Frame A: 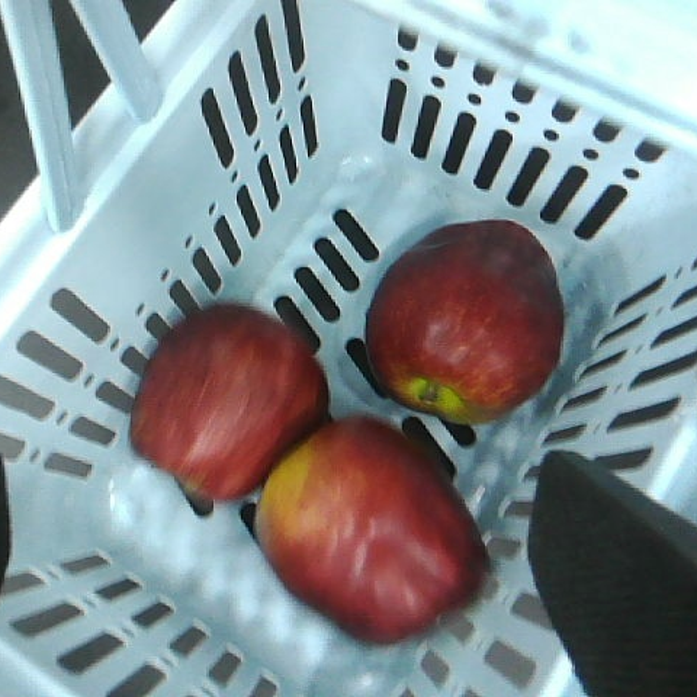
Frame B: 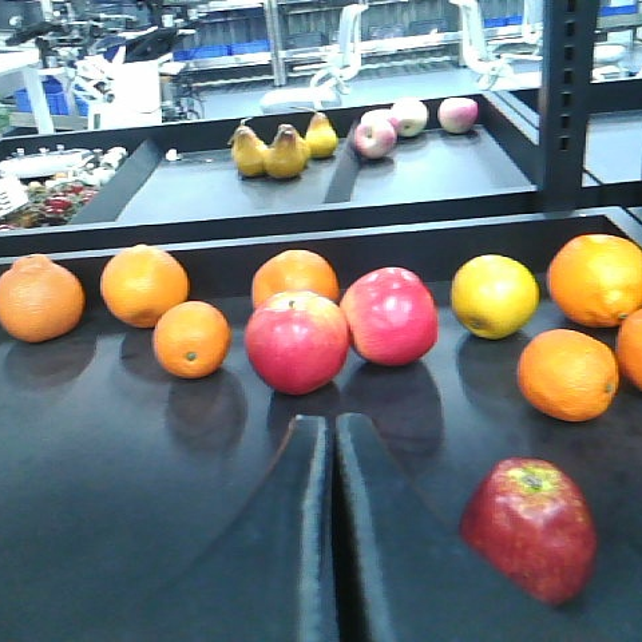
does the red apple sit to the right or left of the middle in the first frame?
Left
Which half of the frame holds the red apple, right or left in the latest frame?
Right
